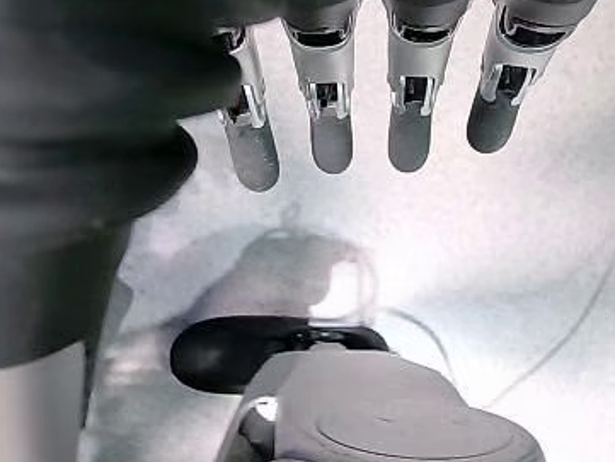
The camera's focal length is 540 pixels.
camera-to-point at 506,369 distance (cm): 51
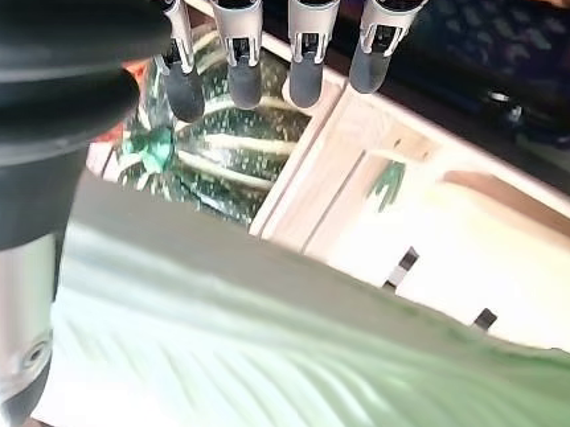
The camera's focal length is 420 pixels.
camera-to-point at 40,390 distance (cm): 8
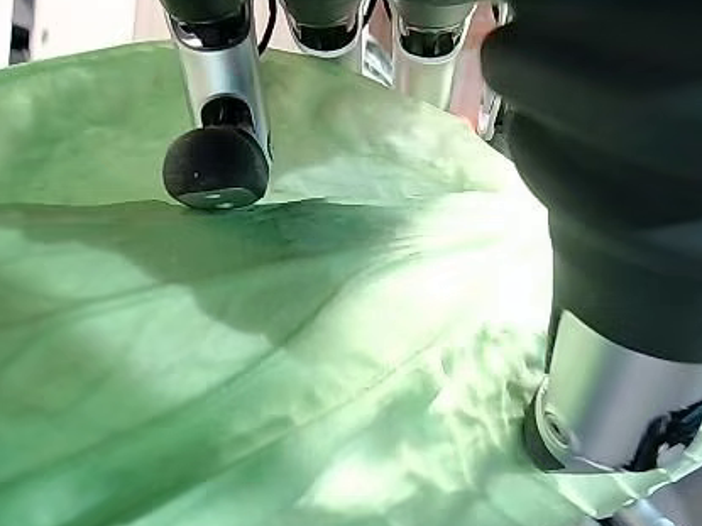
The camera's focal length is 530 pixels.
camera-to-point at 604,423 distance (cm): 8
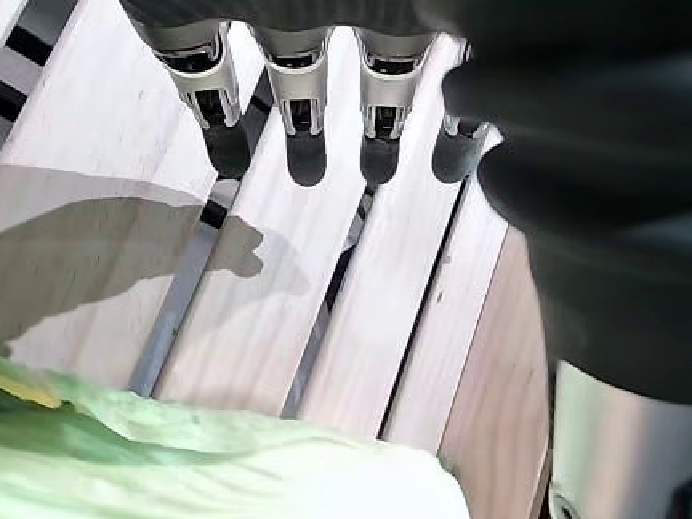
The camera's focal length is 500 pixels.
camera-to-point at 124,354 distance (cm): 18
